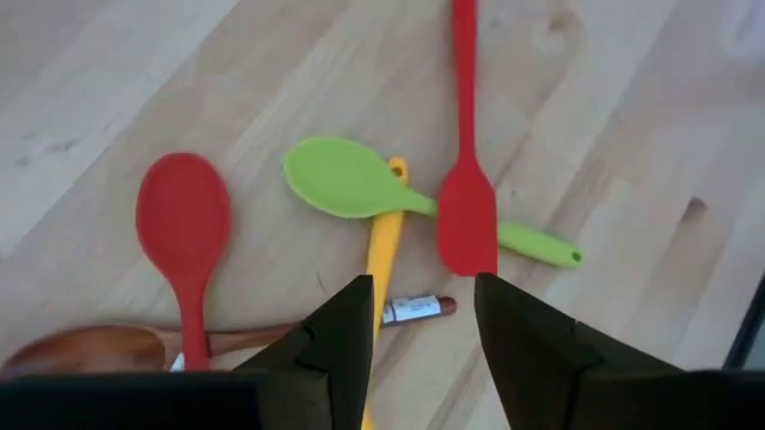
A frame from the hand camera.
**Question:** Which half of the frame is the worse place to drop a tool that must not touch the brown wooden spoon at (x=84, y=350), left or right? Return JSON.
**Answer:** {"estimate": "left"}

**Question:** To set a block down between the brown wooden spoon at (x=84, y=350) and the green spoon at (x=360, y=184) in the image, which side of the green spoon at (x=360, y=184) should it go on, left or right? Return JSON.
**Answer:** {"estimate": "left"}

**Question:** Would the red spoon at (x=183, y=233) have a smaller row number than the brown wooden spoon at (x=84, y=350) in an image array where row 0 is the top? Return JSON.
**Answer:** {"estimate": "yes"}

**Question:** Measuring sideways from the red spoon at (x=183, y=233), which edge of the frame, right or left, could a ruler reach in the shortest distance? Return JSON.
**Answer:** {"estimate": "left"}

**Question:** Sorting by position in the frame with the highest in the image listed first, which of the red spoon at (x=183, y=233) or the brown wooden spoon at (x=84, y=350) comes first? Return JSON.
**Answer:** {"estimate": "the red spoon"}

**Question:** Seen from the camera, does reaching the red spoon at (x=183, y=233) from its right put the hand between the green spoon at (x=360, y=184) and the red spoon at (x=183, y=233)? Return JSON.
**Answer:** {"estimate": "yes"}

